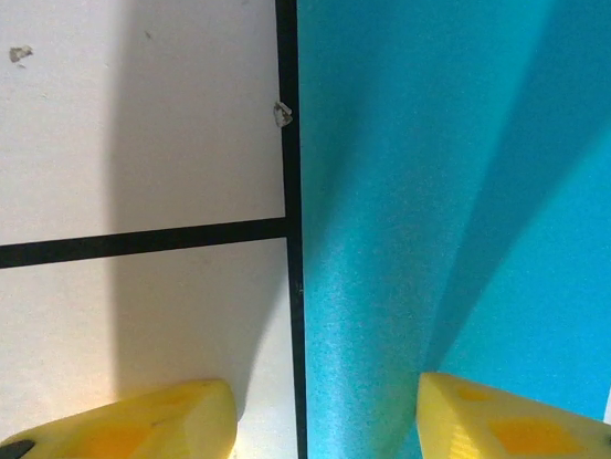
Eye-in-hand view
What's the camera's distance to the spot at x=303, y=342? I need it in inches. Answer: 3.6 inches.
What is the depth value of the spot at x=312, y=184? I need it in inches. Answer: 3.2 inches.
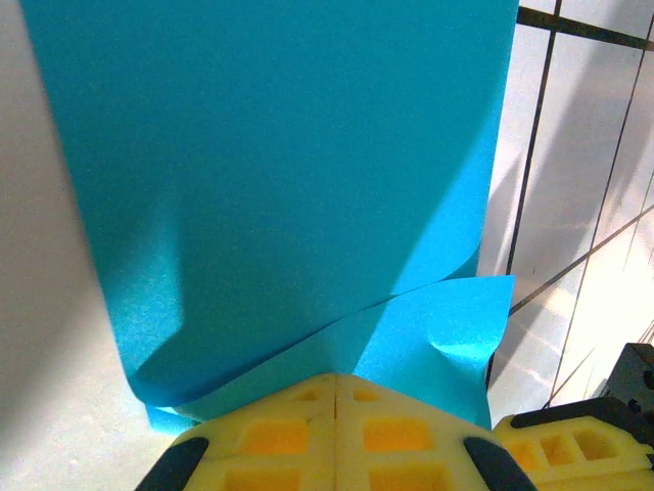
What's the camera's distance to the spot at x=432, y=420? I need it in inches. Answer: 2.7 inches.
What is the depth value of the spot at x=598, y=140? I need it in inches. Answer: 6.8 inches.
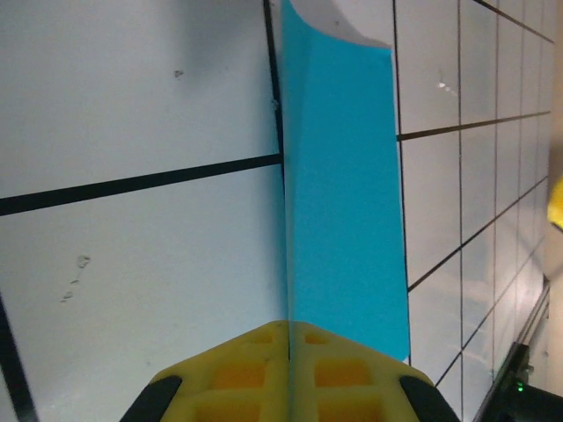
What's the camera's distance to the spot at x=164, y=194? I need it in inches. Answer: 4.2 inches.
What is the depth value of the spot at x=143, y=18? I need it in inches. Answer: 3.9 inches.
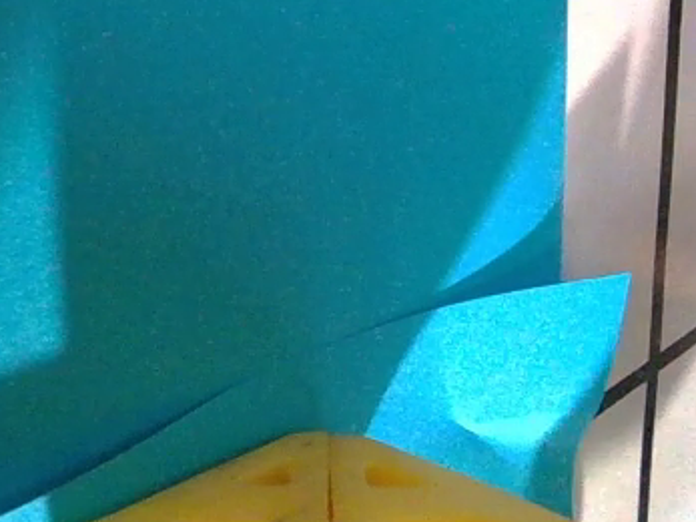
What's the camera's distance to the spot at x=518, y=306? I need it in inches. Answer: 4.5 inches.
What is the depth value of the spot at x=33, y=81? I need it in inches. Answer: 2.5 inches.
